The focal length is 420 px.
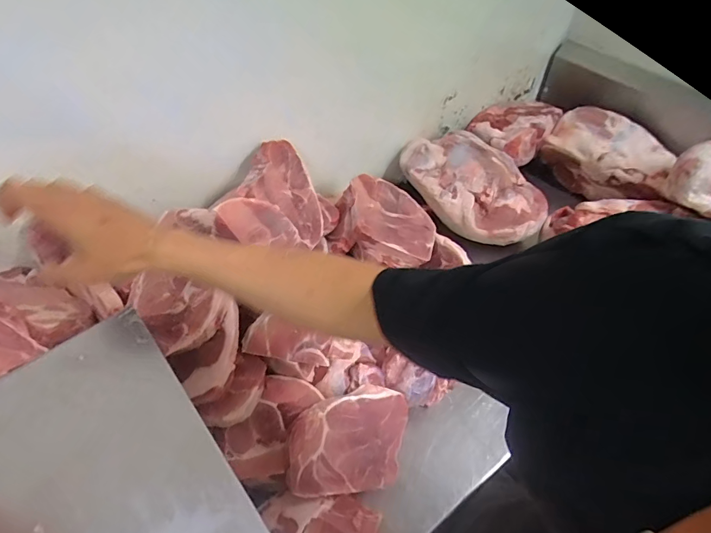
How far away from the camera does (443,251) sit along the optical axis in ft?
2.874

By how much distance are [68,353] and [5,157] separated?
420 millimetres

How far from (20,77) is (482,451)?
93.8cm

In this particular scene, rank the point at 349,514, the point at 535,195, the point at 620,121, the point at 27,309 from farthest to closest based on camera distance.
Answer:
the point at 620,121 > the point at 535,195 > the point at 349,514 > the point at 27,309

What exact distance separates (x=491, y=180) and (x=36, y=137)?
82.2cm

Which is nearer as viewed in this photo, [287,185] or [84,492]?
[84,492]

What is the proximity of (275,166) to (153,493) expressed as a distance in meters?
0.525

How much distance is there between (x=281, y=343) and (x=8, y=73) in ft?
1.809

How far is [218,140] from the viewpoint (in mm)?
749

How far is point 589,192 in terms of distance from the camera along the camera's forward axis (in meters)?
1.046

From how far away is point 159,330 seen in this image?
565 millimetres

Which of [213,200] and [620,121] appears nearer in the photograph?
[213,200]

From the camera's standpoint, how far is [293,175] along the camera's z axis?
773mm

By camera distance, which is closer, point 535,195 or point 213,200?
point 213,200

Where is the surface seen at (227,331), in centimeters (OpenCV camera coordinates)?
(-18.1, 9.2, 59.1)

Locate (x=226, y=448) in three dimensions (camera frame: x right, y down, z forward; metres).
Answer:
(-0.189, 0.266, 0.610)

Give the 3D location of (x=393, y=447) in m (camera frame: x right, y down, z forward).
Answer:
(0.061, 0.289, 0.668)

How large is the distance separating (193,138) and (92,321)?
348 mm

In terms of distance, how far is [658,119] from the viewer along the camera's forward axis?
1.009 metres

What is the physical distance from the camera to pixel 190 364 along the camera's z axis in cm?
59.4

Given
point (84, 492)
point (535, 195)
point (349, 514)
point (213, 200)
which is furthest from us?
point (535, 195)

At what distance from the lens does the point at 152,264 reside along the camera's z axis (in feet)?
1.368

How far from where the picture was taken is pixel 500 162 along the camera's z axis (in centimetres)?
93.0
